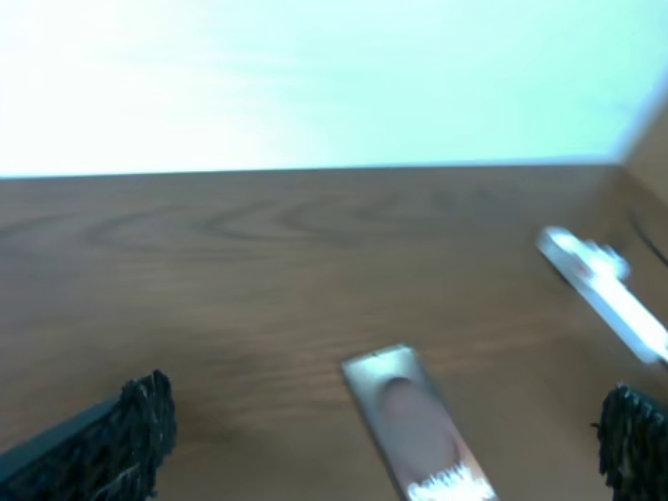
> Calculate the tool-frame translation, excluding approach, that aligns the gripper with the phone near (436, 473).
Right by 4.0 centimetres; down by 26.5 centimetres
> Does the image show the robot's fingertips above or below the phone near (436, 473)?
Above
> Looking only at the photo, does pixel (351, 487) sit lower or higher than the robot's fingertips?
Lower
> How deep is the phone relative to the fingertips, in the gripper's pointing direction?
18.9 centimetres
